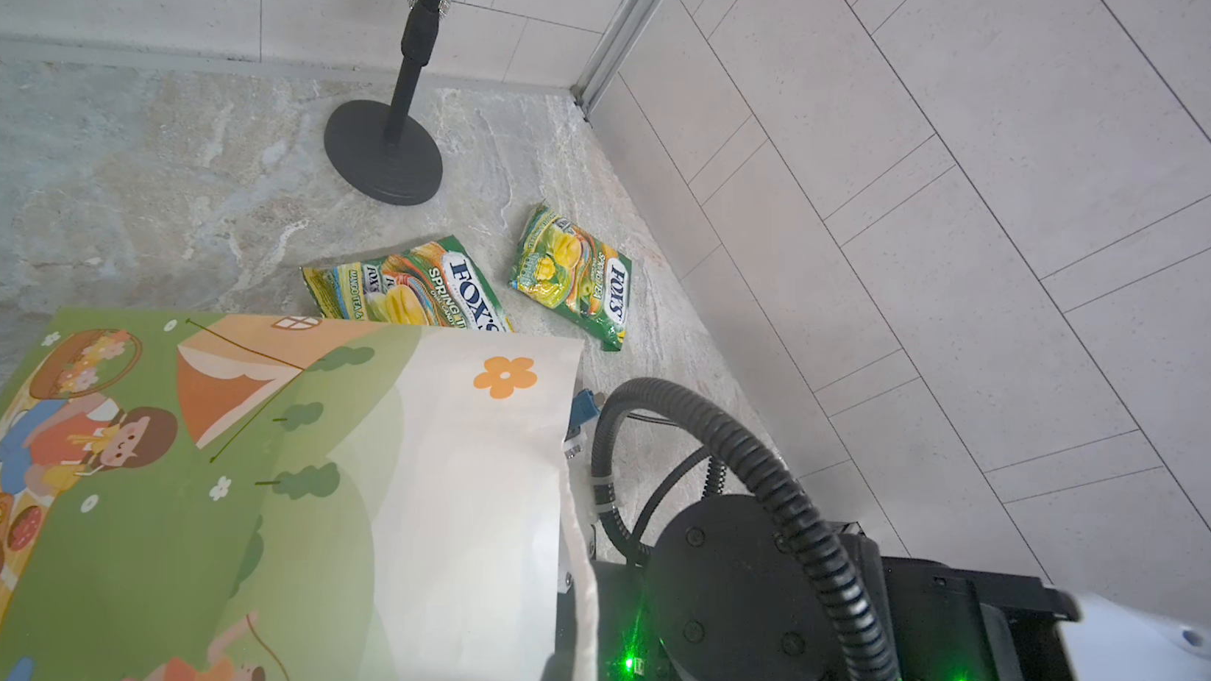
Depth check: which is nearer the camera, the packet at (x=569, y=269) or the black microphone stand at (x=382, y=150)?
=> The black microphone stand
